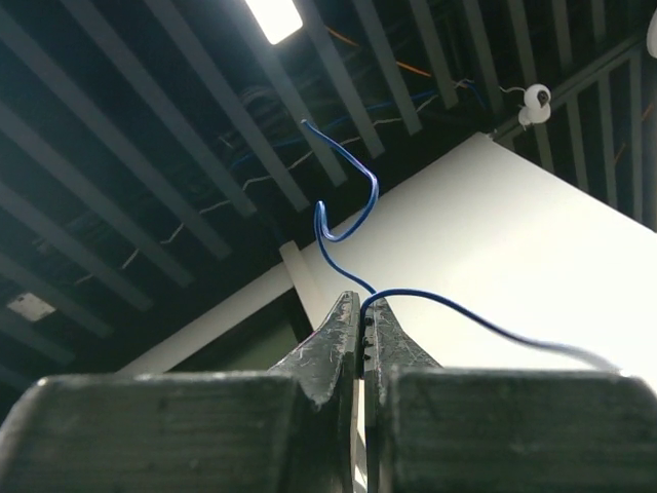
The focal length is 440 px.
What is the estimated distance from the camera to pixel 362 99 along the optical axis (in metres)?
1.358

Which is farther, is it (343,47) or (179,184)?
(179,184)

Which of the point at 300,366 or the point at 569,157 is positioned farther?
the point at 569,157

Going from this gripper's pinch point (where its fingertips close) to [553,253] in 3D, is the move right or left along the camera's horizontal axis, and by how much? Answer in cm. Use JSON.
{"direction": "right", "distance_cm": 55.1}

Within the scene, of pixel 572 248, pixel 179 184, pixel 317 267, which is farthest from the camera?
pixel 317 267

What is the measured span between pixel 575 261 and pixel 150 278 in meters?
1.277

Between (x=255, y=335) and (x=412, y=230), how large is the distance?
60.6cm

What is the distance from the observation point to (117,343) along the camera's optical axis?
1607 mm

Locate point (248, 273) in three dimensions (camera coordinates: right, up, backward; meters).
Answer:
(-0.276, -0.097, -1.602)

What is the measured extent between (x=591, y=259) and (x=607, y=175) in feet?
3.930

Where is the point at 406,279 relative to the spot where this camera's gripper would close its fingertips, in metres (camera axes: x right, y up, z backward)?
(0.211, -0.076, -1.096)

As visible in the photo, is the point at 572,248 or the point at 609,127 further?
the point at 609,127

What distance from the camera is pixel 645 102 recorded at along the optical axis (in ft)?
5.706

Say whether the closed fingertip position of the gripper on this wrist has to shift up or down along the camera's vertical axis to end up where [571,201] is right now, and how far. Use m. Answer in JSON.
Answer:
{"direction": "up", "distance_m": 0.139}

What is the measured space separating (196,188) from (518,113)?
1.095m

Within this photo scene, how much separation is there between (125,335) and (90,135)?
73.1cm

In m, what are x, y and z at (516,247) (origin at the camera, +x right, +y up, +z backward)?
(0.497, -0.001, -1.127)

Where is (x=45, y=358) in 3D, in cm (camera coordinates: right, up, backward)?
(-95.0, -38.0, -157.4)

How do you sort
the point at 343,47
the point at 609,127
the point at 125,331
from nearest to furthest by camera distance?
1. the point at 343,47
2. the point at 125,331
3. the point at 609,127

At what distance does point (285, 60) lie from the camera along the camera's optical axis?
1227 mm

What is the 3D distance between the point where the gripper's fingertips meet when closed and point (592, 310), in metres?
0.953

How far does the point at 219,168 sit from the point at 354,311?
1276 mm

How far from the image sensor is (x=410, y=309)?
117.2 cm

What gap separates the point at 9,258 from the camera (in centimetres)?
133.5

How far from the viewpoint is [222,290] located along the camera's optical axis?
159.4 cm

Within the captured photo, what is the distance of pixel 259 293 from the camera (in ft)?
5.008

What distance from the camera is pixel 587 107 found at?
5.436ft
